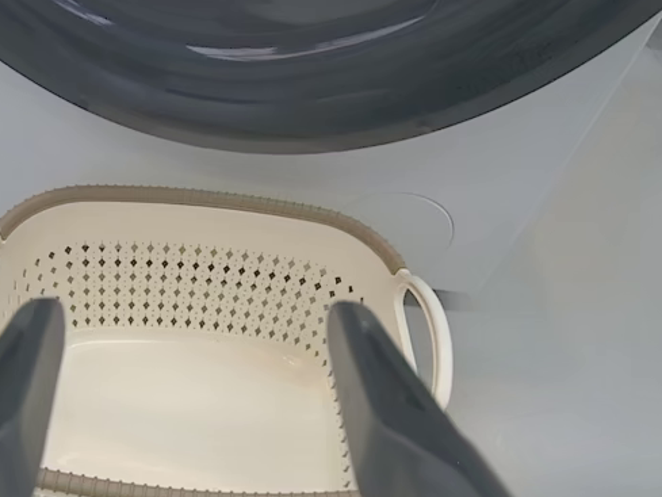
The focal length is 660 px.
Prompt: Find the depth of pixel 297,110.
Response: 36.4 centimeters or so.

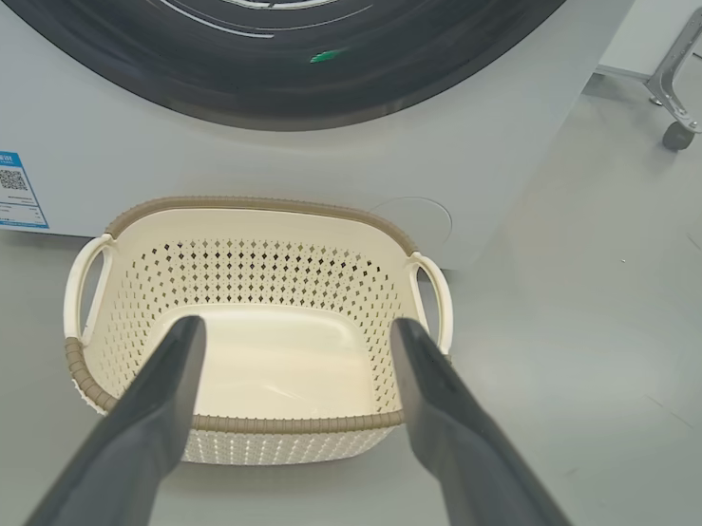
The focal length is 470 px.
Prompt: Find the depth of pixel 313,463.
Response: 42.9 centimeters or so.

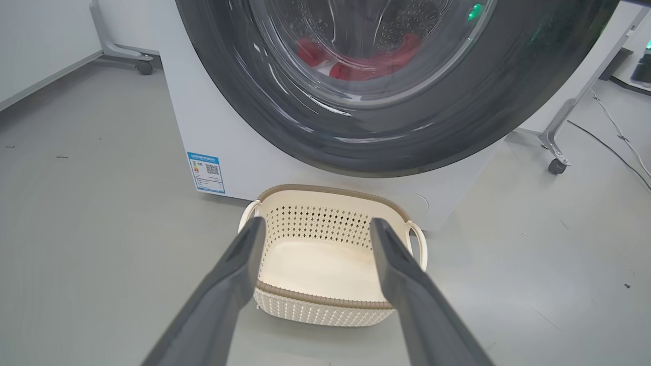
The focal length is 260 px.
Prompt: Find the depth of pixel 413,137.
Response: 40.6 centimeters or so.

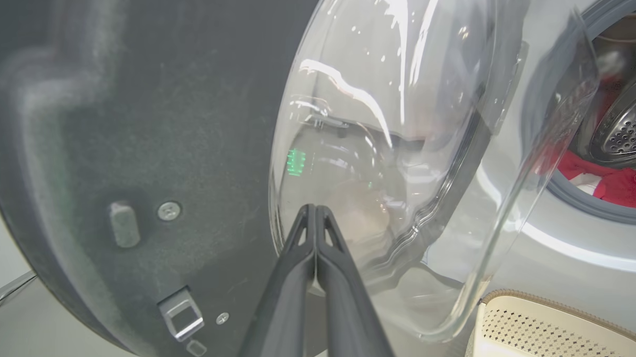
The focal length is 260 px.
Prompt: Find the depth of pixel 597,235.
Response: 36.9 centimeters or so.

